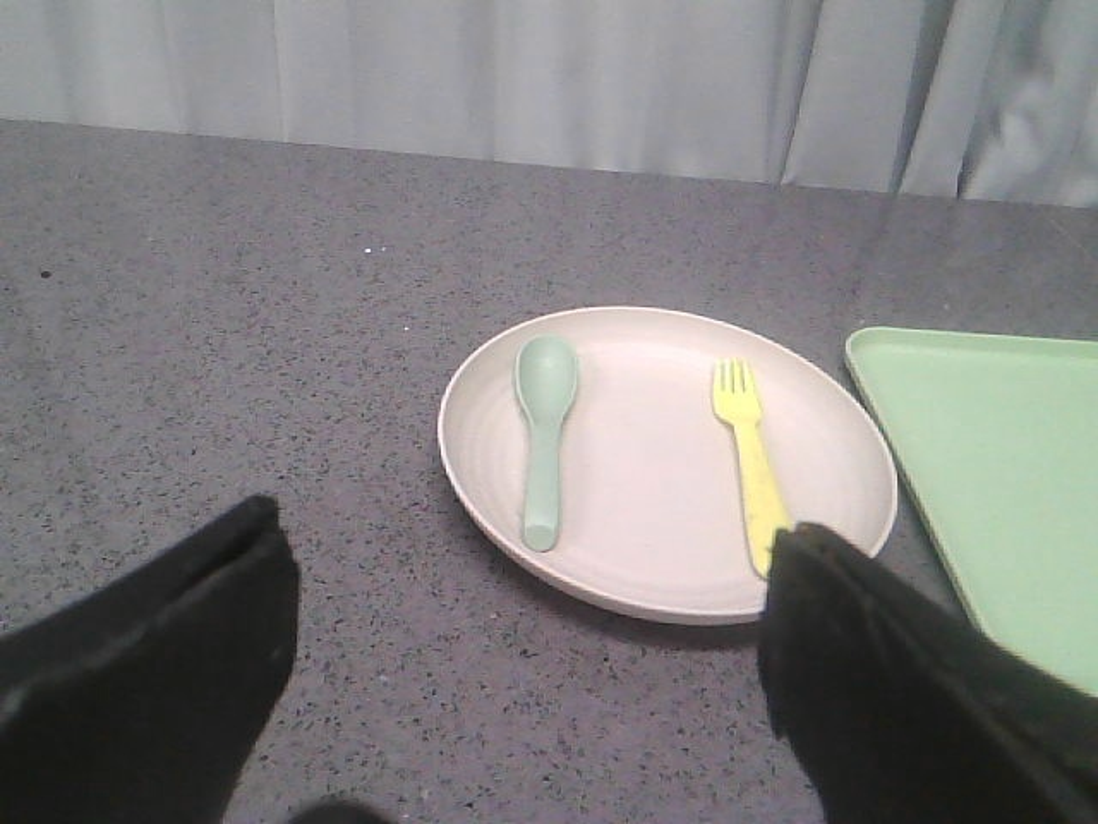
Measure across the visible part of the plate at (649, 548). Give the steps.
Physical size ≈ 21.7 cm
Edge pixels: (441, 410), (891, 522)
Apparent size = √((891 − 441)² + (522 − 410)²) = 464 px
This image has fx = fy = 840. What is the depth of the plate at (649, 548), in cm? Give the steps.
Depth = focal length × physical size ÷ apparent size = 840 × 21.7 ÷ 464 = 39.3 cm
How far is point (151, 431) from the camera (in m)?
0.434
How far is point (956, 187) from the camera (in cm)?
77.1
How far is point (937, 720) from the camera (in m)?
0.075
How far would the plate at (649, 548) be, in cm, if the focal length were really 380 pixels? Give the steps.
Depth = focal length × physical size ÷ apparent size = 380 × 21.7 ÷ 464 = 17.8 cm
